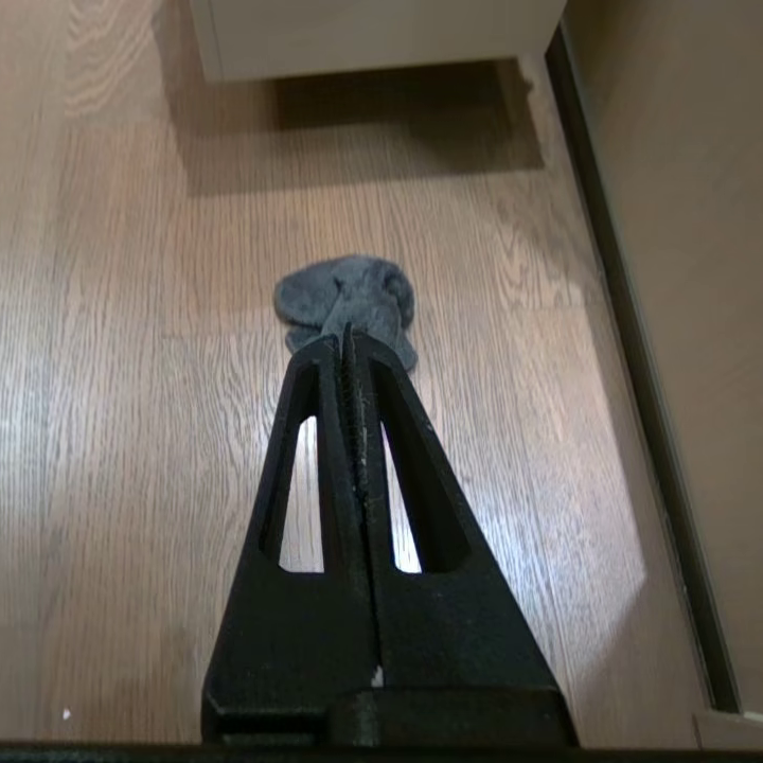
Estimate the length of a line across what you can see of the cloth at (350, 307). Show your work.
True span: about 15.1 cm
Opposite edges: (275, 297), (413, 316)
Span in the image = sqrt((413 - 275)^2 + (316 - 297)^2) = 139 px
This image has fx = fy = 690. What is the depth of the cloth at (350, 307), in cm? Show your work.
Depth = focal length * true span / span in the image = 690 * 15.1 / 139 = 75.0 cm
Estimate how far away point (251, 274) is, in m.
0.78
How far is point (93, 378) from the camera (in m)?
0.74
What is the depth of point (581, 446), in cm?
69.6
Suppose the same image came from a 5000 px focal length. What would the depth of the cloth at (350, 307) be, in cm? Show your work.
Depth = focal length * true span / span in the image = 5000 * 15.1 / 139 = 543.2 cm
